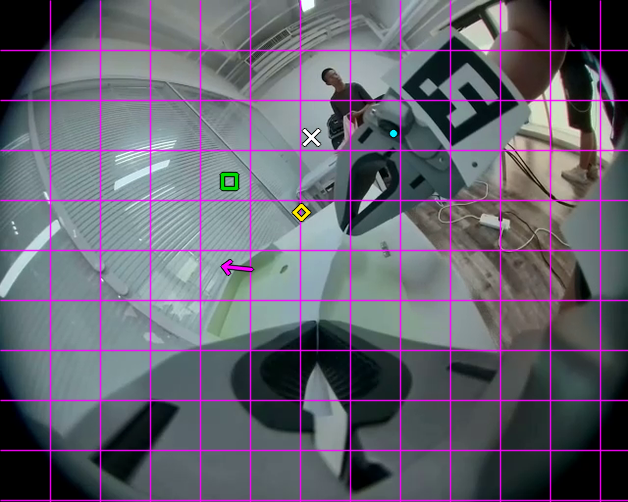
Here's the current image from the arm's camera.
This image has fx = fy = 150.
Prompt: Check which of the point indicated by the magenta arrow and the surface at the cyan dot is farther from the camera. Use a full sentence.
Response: Of the point indicated by the magenta arrow and the surface at the cyan dot, the more remote from the camera is the point indicated by the magenta arrow.

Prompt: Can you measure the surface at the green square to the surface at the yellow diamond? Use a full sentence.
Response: distance from the surface at the green square to the surface at the yellow diamond is roughly 28.3 inches

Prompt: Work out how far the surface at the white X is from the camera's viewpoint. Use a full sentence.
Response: The picture puts the surface at the white X at a depth of 90.0 inches.

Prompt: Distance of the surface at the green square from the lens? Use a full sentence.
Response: The camera is separated from the surface at the green square by 31.5 inches.

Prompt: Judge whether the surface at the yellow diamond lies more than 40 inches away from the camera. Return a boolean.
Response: true

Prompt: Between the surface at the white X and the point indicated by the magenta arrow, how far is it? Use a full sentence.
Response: The estimated distance from the surface at the white X to the point indicated by the magenta arrow is 106.0 inches.

